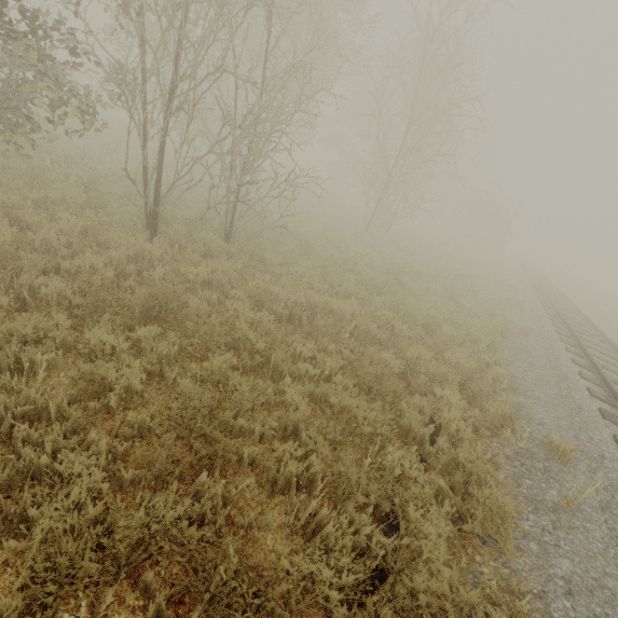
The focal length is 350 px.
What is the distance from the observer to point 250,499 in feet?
10.8

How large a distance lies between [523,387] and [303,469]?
5112 millimetres

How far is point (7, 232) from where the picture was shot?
18.4ft

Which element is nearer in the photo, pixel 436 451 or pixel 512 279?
pixel 436 451

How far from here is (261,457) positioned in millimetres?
3476

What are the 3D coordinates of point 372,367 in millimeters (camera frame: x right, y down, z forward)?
(1004, 915, 5365)

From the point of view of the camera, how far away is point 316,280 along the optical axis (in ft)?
28.9

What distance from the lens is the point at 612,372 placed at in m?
9.00

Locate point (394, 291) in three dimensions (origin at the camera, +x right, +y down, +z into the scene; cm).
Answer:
(262, -52, 1049)

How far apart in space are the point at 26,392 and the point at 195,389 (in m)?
1.42

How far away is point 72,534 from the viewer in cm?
250

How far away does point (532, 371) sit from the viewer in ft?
24.4

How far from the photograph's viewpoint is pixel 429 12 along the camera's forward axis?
14.5 meters

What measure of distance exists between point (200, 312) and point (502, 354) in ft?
21.5

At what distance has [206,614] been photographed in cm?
240

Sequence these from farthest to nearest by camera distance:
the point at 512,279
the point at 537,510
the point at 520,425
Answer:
the point at 512,279, the point at 520,425, the point at 537,510

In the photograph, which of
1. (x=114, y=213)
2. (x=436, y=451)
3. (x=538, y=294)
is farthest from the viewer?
(x=538, y=294)

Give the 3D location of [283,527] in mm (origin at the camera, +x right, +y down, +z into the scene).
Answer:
(-233, 2005, 3145)

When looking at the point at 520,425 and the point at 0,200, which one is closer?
the point at 520,425

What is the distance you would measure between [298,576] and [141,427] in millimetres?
2075

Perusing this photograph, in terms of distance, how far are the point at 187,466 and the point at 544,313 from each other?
49.4ft

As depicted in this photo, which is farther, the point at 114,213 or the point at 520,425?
the point at 114,213

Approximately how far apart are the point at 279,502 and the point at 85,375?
2360 mm
